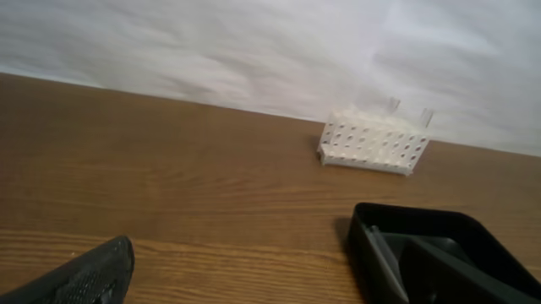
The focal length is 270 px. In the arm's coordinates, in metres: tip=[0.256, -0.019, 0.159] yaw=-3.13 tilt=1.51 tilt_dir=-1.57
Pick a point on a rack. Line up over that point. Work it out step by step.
Rack: at (371, 144)
Where the gripper would land: below the picture
Gap right in the picture ≈ 0.202 m
Gap up in the picture ≈ 0.364 m
Picture right, in the arm's axes = (cos(yaw), sin(yaw)) = (cos(-3.13), sin(-3.13)) = (-1.000, -0.012)
Picture up, in the arm's axes = (-sin(yaw), cos(yaw)) = (0.012, -1.000)
Move = gap right × picture right + gap up × picture up = 0.202 × (-1.000, -0.012) + 0.364 × (0.012, -1.000) = (-0.198, -0.366) m
Target = tip + move = (0.256, -0.019) + (-0.198, -0.366) = (0.058, -0.385) m
Distance to move = √((-0.198)² + (-0.366)²) = 0.416 m
Lined up already (within 0.02 m)? 0.416 ≥ 0.02, so no
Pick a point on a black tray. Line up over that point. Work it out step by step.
Black tray: at (423, 221)
Where the gripper would land: below the picture
Gap right in the picture ≈ 0.237 m
Gap up in the picture ≈ 0.210 m
Picture right, in the arm's axes = (cos(yaw), sin(yaw)) = (cos(-3.13), sin(-3.13)) = (-1.000, -0.012)
Picture up, in the arm's axes = (-sin(yaw), cos(yaw)) = (0.012, -1.000)
Move = gap right × picture right + gap up × picture up = 0.237 × (-1.000, -0.012) + 0.210 × (0.012, -1.000) = (-0.234, -0.213) m
Target = tip + move = (0.256, -0.019) + (-0.234, -0.213) = (0.022, -0.232) m
Distance to move = √((-0.234)² + (-0.213)²) = 0.316 m
Lined up already (within 0.02 m)? 0.316 ≥ 0.02, so no
